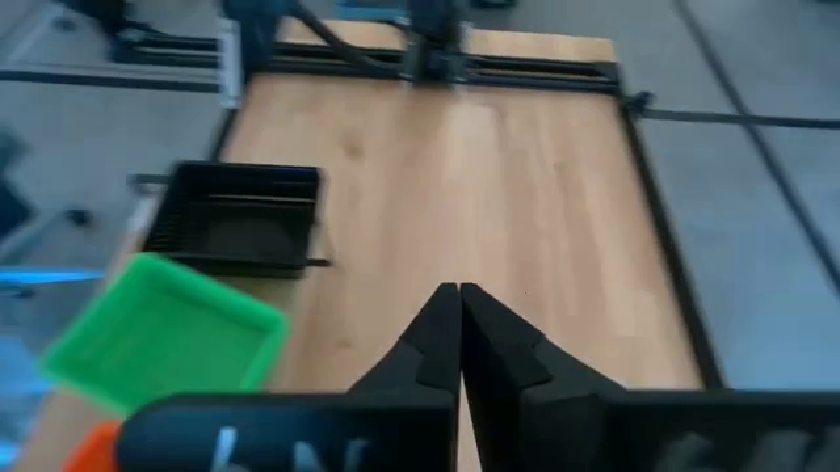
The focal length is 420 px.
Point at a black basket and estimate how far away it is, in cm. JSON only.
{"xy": [231, 227], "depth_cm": 47.3}
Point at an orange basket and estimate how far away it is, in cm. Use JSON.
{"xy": [97, 454], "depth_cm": 34.4}
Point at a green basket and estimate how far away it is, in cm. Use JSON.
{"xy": [173, 334], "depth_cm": 39.2}
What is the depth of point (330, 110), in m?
0.79
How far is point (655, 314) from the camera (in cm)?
60.3
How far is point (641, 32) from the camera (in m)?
2.65
